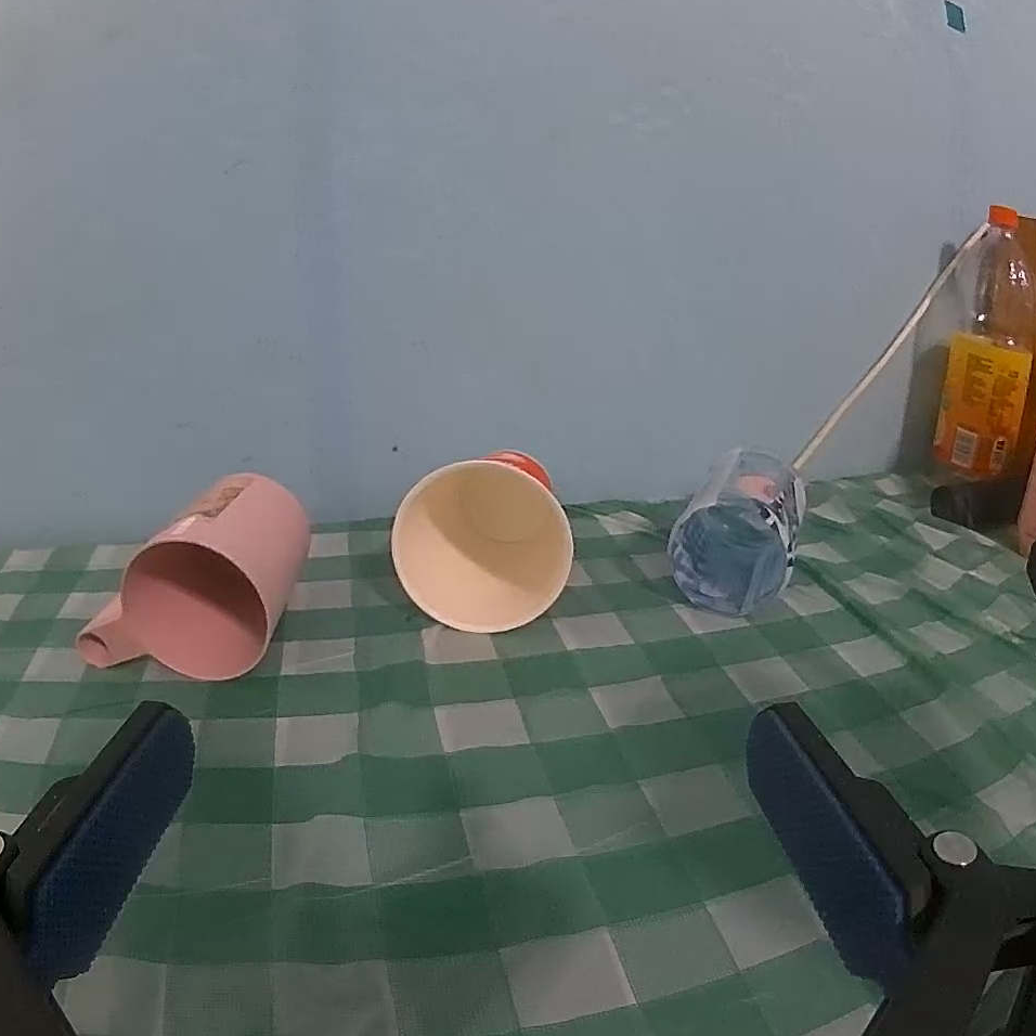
From the viewpoint of someone standing in front of the camera but facing away from the lens, on which side, right or left, does the blue-and-white cup at x=739, y=545 sit relative to the orange paper cup at x=484, y=545?
right
An arrow drawn on the photo from the orange paper cup at x=484, y=545 to the blue-and-white cup at x=739, y=545 points which way horizontally, right or left?
right
